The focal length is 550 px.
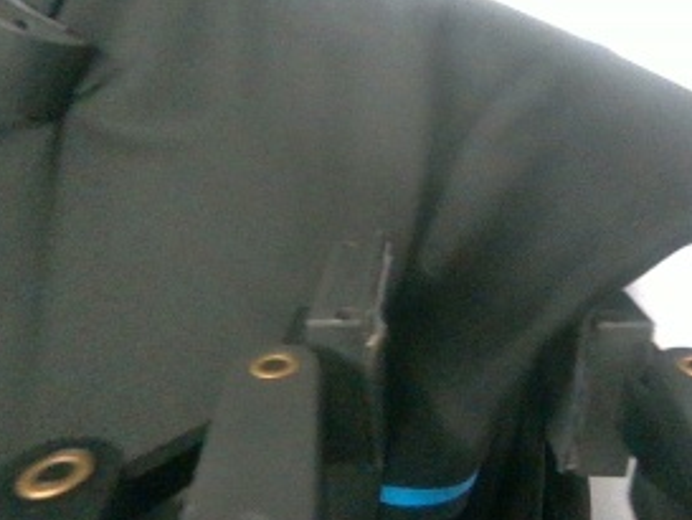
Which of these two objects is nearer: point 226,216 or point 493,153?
point 493,153

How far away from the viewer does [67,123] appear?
0.564 feet

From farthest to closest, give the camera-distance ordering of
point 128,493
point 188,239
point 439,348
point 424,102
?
1. point 188,239
2. point 424,102
3. point 439,348
4. point 128,493

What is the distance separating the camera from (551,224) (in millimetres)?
91

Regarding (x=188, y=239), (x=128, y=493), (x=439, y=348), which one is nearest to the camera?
(x=128, y=493)

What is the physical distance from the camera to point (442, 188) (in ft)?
0.352

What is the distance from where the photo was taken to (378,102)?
0.402 feet

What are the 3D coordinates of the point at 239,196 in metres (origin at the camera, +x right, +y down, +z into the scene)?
(-0.025, -0.015, 0.136)

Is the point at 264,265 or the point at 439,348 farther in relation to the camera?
the point at 264,265

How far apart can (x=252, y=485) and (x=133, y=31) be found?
0.156 metres

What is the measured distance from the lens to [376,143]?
0.119m

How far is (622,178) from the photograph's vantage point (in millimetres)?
90

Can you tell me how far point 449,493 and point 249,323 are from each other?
0.190 feet

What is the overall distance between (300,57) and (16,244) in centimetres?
9.5

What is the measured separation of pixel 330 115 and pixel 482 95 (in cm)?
3.8

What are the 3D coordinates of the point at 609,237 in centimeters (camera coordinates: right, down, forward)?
(4.3, -0.4, 8.6)

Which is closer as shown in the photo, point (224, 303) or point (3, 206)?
point (224, 303)

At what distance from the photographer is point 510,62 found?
0.106m

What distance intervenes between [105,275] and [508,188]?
104 mm

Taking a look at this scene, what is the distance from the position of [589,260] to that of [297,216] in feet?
0.212

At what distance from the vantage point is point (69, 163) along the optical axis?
6.56 inches

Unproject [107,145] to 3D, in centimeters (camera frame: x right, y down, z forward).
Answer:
(-6.7, -3.3, 16.3)

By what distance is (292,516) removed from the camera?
4.8 centimetres
